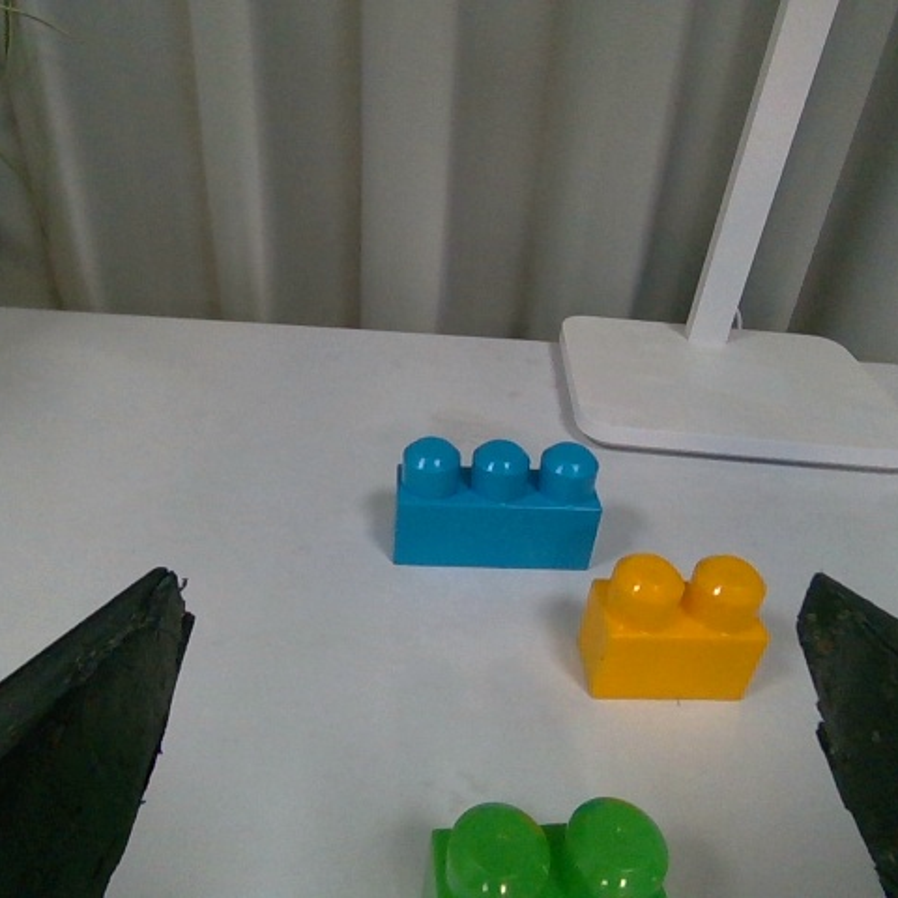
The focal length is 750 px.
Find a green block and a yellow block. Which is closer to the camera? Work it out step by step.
Green block: pixel (608, 852), depth ≈ 19.6 cm
Yellow block: pixel (663, 637), depth ≈ 28.3 cm
Compare the depths: 19.6 < 28.3
Closer: green block
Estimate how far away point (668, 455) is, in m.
0.46
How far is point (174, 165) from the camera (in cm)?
60.7
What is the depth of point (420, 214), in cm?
58.8
